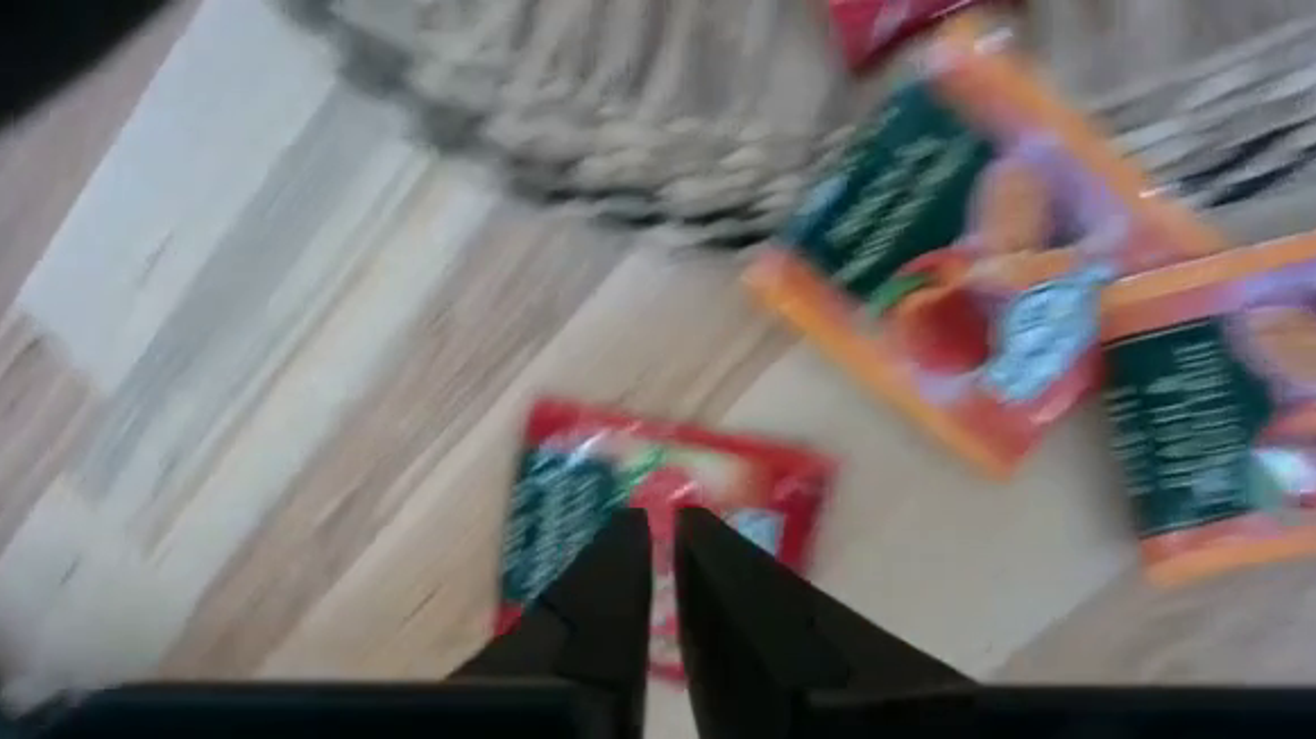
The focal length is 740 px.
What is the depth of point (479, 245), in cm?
18.3
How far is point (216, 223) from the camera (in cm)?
19.7
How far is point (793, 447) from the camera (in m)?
0.174
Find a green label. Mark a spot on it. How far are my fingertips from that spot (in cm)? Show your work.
Where the fingertips would meet: pixel (666, 543), depth ≈ 11.0 cm
Green label: pixel (1190, 406), depth ≈ 15.2 cm
Ahead = object depth − fingertip depth = 15.2 − 11.0 = 4.2 cm
Right of the fingertips ≈ 11.4 cm
Down from the fingertips ≈ -2.1 cm
Straight-line distance = √(ahead² + right² + down²) = √(4.2² + 11.4² + (-2.1)²) = 12.3 cm
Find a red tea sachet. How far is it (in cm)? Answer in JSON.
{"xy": [605, 461], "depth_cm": 18.4}
